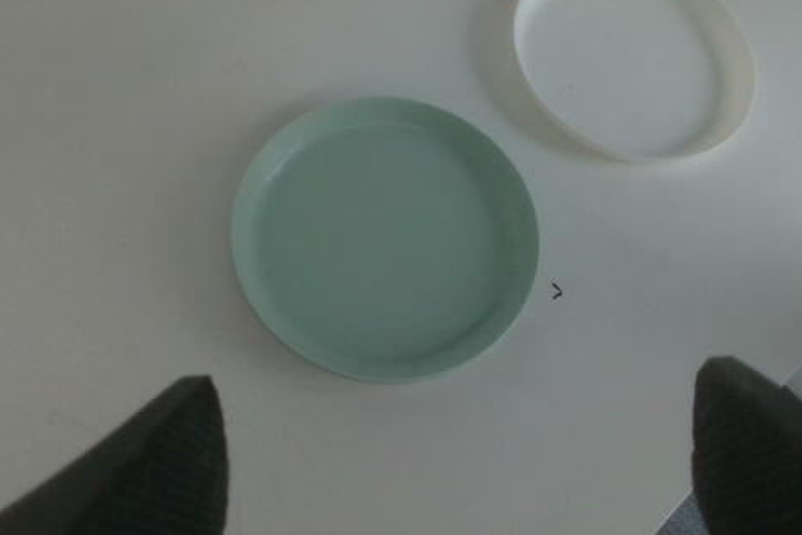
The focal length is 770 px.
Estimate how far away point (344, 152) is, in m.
0.52
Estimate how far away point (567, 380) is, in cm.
47.4
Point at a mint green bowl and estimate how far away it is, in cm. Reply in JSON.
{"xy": [383, 222], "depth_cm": 49.9}
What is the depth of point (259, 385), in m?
0.44
